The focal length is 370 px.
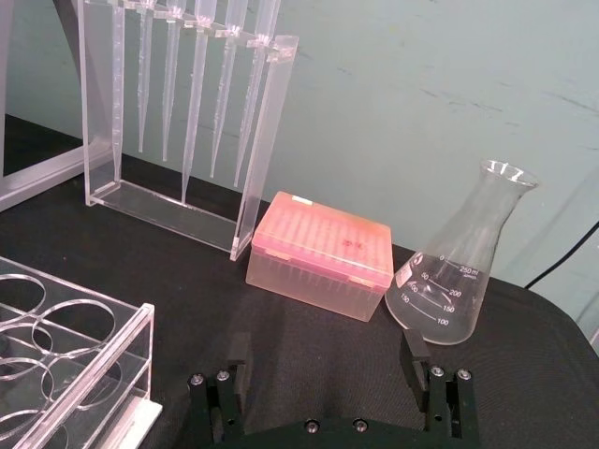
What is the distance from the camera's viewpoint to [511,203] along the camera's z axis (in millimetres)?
261

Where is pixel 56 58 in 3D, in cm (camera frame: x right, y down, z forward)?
(-48.2, -33.2, 72.6)

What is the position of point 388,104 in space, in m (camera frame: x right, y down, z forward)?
(0.154, -0.207, 0.628)

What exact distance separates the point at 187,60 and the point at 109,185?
41.4 centimetres

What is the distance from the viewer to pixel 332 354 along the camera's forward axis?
0.279 metres

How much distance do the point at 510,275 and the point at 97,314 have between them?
0.737 metres

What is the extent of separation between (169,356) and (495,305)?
1.046 ft

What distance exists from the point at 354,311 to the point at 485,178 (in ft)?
0.476

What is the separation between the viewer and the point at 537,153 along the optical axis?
60.9 cm

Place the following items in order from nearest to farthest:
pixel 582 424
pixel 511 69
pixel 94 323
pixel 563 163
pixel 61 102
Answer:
pixel 94 323, pixel 582 424, pixel 511 69, pixel 563 163, pixel 61 102

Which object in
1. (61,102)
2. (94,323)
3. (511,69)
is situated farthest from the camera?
(61,102)

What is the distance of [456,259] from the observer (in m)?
0.285

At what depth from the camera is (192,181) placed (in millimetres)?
426

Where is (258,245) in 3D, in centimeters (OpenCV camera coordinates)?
(-3.1, 1.6, 29.0)

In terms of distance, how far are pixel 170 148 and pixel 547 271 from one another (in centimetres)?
76.3

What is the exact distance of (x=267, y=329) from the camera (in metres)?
0.280

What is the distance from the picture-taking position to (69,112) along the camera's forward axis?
2.569 feet

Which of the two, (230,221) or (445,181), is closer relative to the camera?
(230,221)

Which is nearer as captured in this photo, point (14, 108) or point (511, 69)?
point (511, 69)

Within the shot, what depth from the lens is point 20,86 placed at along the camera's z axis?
0.774 m

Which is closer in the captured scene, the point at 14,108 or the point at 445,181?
the point at 445,181

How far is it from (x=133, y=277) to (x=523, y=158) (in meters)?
0.627

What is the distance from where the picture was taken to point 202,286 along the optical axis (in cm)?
30.0
